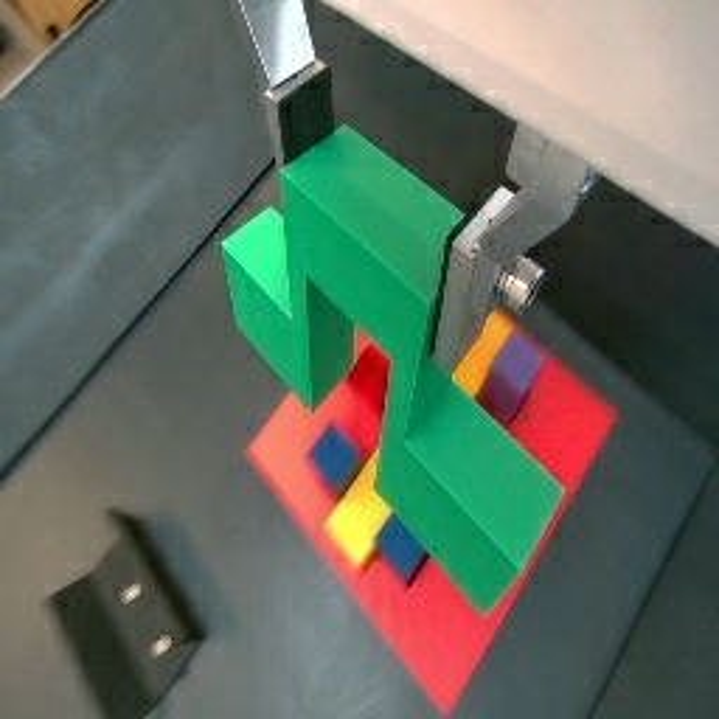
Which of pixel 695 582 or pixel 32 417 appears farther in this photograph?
pixel 32 417

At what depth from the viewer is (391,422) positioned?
16.2 cm

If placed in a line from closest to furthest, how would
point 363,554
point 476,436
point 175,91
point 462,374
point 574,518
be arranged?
point 476,436 → point 363,554 → point 462,374 → point 574,518 → point 175,91

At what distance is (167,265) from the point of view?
1.727 ft

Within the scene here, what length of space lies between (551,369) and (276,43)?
335 mm

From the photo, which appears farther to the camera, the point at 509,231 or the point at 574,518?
the point at 574,518

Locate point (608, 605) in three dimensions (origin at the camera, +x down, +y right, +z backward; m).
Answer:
(0.160, 0.222, -0.375)

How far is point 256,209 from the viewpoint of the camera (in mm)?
551

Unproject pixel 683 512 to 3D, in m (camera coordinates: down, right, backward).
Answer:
(0.104, 0.298, -0.389)

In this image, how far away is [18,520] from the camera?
465mm

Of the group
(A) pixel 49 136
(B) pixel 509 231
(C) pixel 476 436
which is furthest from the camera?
(A) pixel 49 136

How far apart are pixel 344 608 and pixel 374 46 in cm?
42.6

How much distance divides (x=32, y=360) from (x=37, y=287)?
61mm

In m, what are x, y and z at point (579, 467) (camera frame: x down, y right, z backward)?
(0.067, 0.189, -0.359)

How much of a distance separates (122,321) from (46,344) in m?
0.079

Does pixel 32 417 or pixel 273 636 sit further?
pixel 32 417

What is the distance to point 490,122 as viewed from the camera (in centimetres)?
40.5

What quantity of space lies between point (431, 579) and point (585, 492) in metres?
0.168

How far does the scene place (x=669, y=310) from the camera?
36.2 centimetres

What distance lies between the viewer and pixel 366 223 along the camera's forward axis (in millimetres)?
135

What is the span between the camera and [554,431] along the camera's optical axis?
0.371 metres

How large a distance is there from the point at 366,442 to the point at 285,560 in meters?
0.122

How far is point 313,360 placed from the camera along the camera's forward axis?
196 mm
